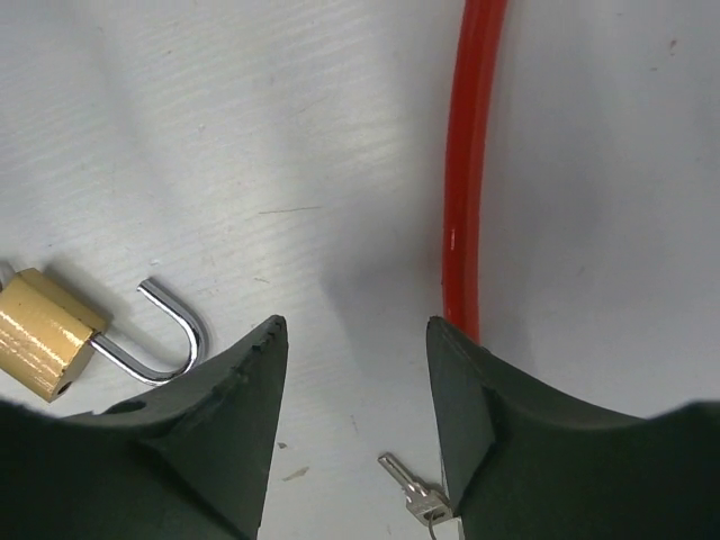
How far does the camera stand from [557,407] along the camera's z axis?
73 mm

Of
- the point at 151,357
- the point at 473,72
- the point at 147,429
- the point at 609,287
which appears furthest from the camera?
the point at 151,357

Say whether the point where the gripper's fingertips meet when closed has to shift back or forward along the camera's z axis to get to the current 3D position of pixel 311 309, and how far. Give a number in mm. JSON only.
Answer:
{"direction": "forward", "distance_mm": 27}

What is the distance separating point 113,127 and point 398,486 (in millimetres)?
191

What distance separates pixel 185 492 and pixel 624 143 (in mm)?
157

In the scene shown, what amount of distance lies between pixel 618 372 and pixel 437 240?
0.09 meters

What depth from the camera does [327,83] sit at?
151mm

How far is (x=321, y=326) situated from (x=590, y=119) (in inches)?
4.80

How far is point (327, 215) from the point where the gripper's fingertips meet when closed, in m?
0.04

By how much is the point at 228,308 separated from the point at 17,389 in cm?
12.5

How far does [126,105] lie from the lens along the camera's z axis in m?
0.16

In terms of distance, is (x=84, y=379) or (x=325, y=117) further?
(x=84, y=379)

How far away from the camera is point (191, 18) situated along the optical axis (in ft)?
0.50

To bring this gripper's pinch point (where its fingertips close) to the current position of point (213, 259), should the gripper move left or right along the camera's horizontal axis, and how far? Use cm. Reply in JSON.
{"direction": "left", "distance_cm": 5.9}

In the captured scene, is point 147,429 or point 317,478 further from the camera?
point 317,478

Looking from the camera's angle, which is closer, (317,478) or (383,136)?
(383,136)

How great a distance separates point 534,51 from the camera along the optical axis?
0.14m

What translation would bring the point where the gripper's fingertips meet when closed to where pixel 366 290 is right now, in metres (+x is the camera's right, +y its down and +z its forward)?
(0.003, -0.011, 0.022)

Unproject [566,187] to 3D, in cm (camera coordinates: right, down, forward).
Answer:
(7.0, -2.9, 14.9)

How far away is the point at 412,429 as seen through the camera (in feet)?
0.61

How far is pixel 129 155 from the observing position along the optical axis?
0.556 ft

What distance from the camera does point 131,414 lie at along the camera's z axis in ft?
0.22

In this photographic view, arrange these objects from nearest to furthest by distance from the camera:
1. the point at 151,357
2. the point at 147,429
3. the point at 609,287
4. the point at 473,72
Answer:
1. the point at 147,429
2. the point at 473,72
3. the point at 609,287
4. the point at 151,357

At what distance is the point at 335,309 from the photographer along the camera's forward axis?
0.575 feet

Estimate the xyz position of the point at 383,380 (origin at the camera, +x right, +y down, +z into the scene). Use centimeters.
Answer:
(0.9, 4.5, 18.1)

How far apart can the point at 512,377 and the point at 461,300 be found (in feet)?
0.21

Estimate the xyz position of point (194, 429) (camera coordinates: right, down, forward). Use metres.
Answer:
(-0.025, 0.023, 0.065)
